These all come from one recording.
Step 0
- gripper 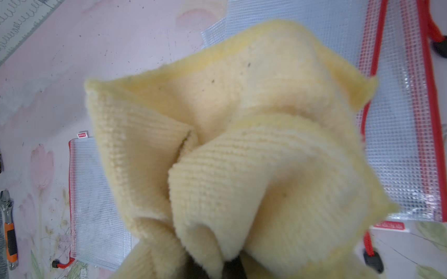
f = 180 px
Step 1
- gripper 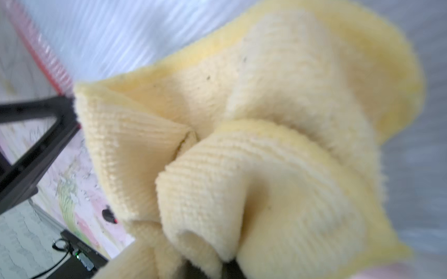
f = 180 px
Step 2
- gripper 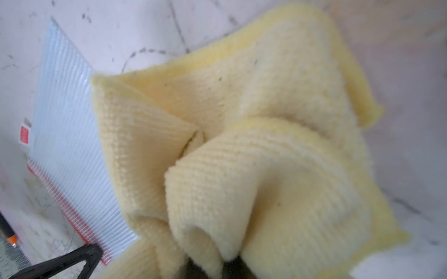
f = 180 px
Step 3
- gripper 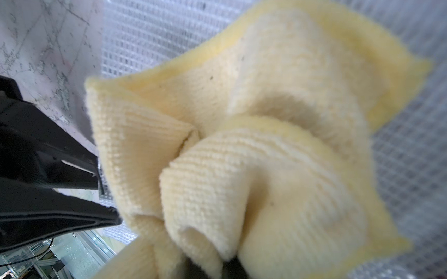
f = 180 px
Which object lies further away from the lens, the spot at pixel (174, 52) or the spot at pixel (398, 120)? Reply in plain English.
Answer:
Of the spot at pixel (174, 52) and the spot at pixel (398, 120), the one sitting further away is the spot at pixel (174, 52).
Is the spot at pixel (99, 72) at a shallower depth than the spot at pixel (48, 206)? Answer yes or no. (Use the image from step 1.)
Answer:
Yes
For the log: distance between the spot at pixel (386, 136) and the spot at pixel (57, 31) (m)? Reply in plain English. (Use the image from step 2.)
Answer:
Going straight from the spot at pixel (386, 136) to the spot at pixel (57, 31) covers 0.175 metres.
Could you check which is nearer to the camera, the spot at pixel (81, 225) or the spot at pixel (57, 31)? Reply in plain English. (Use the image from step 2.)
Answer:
Between the spot at pixel (81, 225) and the spot at pixel (57, 31), the one that comes first in depth is the spot at pixel (57, 31).
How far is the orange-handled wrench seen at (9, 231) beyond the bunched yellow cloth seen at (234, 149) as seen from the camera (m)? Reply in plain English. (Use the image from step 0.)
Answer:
The extra depth of the orange-handled wrench seen at (9, 231) over the bunched yellow cloth seen at (234, 149) is 0.377 metres.
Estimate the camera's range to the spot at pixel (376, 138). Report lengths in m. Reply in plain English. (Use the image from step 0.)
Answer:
The distance from the camera to the spot at pixel (376, 138) is 0.200 metres.
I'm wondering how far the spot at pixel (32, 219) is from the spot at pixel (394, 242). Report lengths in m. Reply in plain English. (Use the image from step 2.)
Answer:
As the crow flies, the spot at pixel (394, 242) to the spot at pixel (32, 219) is 0.465 metres.
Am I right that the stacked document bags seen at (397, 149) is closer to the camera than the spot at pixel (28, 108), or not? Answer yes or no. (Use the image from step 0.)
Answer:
Yes
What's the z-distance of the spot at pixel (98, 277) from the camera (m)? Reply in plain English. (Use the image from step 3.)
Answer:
Looking through the camera, the spot at pixel (98, 277) is about 0.058 metres away.
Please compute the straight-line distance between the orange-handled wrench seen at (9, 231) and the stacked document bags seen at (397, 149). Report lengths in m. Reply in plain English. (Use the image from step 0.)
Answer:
The vector from the orange-handled wrench seen at (9, 231) to the stacked document bags seen at (397, 149) has a length of 0.835 metres.
